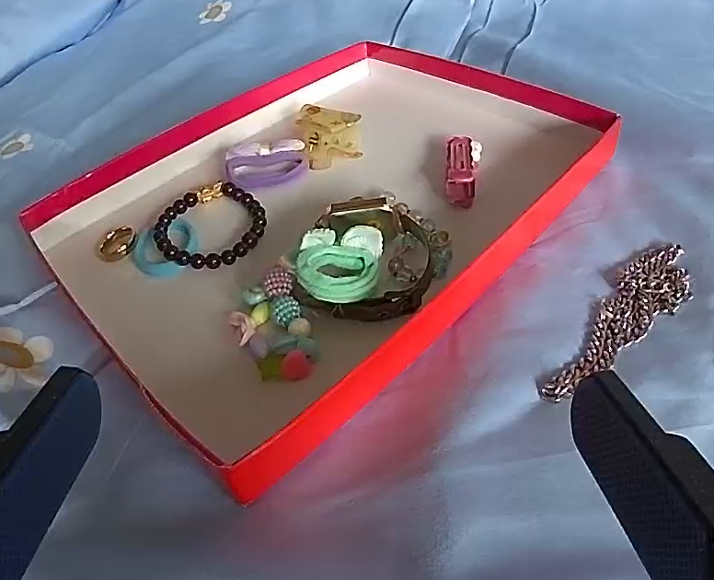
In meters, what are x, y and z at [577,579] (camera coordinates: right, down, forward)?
(0.060, 0.082, 0.133)

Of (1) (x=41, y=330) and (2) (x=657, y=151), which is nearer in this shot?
(1) (x=41, y=330)

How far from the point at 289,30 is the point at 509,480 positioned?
0.533 m

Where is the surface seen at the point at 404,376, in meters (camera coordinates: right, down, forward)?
(0.018, 0.033, 0.215)

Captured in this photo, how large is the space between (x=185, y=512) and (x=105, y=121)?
15.60 inches

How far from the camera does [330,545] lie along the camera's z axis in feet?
0.524

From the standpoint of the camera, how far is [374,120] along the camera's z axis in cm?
37.0

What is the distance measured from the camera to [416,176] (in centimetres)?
31.7

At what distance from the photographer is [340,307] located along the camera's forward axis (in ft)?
0.774

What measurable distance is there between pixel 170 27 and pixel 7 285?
0.495 meters

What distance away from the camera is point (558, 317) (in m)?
0.226

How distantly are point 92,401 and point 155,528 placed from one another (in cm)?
9.1

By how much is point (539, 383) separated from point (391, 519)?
0.247 ft

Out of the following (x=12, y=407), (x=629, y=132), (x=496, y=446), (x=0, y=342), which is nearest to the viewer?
(x=496, y=446)

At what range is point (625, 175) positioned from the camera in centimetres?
30.0

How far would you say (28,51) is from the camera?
62.7 centimetres

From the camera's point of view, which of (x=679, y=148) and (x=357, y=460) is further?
(x=679, y=148)

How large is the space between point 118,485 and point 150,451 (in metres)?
0.019

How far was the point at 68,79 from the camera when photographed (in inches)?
22.55

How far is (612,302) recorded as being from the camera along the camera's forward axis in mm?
229

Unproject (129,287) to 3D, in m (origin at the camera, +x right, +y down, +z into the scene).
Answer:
(-0.113, 0.001, 0.267)

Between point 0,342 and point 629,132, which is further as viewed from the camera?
point 629,132

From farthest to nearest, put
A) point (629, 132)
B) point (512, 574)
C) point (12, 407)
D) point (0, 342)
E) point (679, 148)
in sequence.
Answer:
point (629, 132)
point (679, 148)
point (0, 342)
point (12, 407)
point (512, 574)
